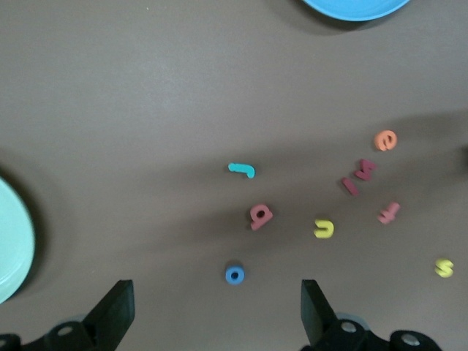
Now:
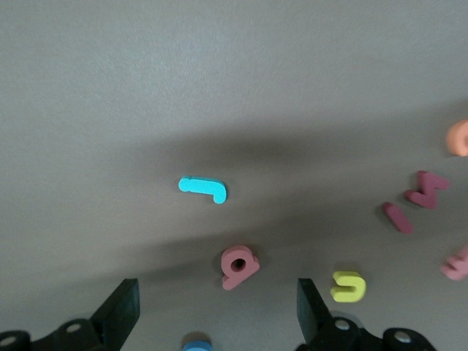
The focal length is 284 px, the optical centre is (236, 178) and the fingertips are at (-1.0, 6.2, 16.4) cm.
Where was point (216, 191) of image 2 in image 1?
[249, 170]
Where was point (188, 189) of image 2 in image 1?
[233, 170]
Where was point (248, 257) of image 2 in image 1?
[266, 209]
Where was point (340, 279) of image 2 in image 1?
[318, 223]
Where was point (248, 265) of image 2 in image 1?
[266, 215]
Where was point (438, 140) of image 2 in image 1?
[369, 142]
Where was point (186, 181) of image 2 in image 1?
[233, 165]
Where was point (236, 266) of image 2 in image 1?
[259, 215]
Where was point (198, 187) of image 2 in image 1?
[239, 168]
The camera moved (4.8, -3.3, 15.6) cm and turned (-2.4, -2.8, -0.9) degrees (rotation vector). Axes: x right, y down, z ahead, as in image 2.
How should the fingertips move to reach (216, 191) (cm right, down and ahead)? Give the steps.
In image 1: (249, 170)
Lens distortion: small
With the camera's turn undone = (249, 170) rotated by (2.4, 2.8, 0.9) degrees = (263, 158)
Disparity in x = 263 − 216 = 47 px
Pixels from centre = 263 − 236 = 27 px
Depth = (focal length × move right − pixels from centre × move ahead) ÷ disparity = (284 × 4.8 − 27 × 15.6) ÷ 47 = (1363.2 − 421.2) ÷ 47 = 942 ÷ 47 = 20.0 cm
Right of the camera = (x − centre x) × depth ÷ focal length = (216 − 236) × 20.0 ÷ 284 = -1.4 cm
Down from the camera = (y − centre y) × depth ÷ focal length = (191 − 178) × 20.0 ÷ 284 = 0.9 cm
Offset = (right, down, depth) − fingertips = (-1.4, 0.9, 20.0) − (-1.0, 6.2, 16.4) = (-0.4, -5.3, 3.6) cm
Between the fingers? no
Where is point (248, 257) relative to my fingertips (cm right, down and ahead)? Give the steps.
In image 1: (266, 209)
Lens distortion: small
With the camera's turn undone = (266, 209) rotated by (2.4, 2.8, 0.9) degrees = (280, 198)
Disparity in y = 198 − 257 = -59 px
Pixels from centre = 198 − 178 = 20 px
Depth = (focal length × move down − pixels from centre × move ahead) ÷ disparity = (284 × (-3.3) − 20 × 15.6) ÷ (-59) = (-937.2 − 312) ÷ (-59) = -1249.2 ÷ (-59) = 21.2 cm
Right of the camera = (x − centre x) × depth ÷ focal length = (248 − 236) × 21.2 ÷ 284 = 0.9 cm
Down from the camera = (y − centre y) × depth ÷ focal length = (257 − 178) × 21.2 ÷ 284 = 5.9 cm
Offset = (right, down, depth) − fingertips = (0.9, 5.9, 21.2) − (-1.0, 6.2, 16.4) = (1.9, -0.3, 4.8) cm
Between the fingers? no
